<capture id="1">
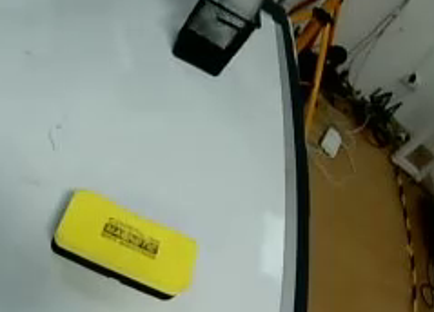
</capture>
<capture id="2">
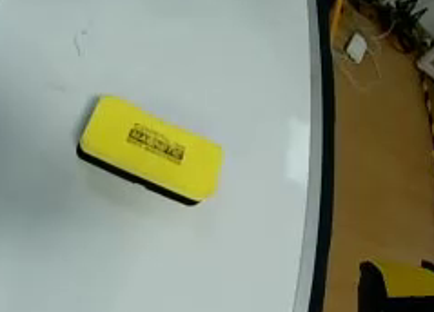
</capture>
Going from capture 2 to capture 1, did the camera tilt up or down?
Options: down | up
up

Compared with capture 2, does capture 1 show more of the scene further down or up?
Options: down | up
up

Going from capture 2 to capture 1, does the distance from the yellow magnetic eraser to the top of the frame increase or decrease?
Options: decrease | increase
increase

